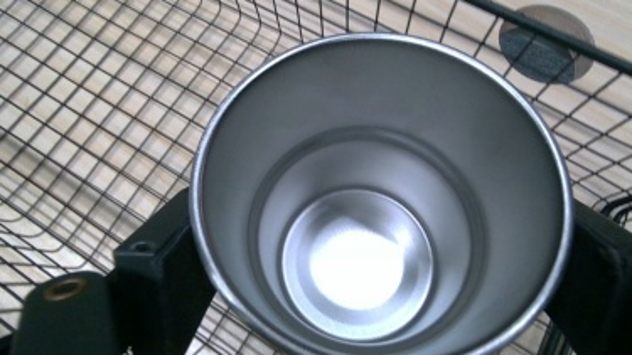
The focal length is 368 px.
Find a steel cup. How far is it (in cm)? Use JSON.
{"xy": [380, 197], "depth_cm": 11.1}
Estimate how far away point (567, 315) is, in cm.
6.9
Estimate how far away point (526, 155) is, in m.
0.074
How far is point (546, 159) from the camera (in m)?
0.070
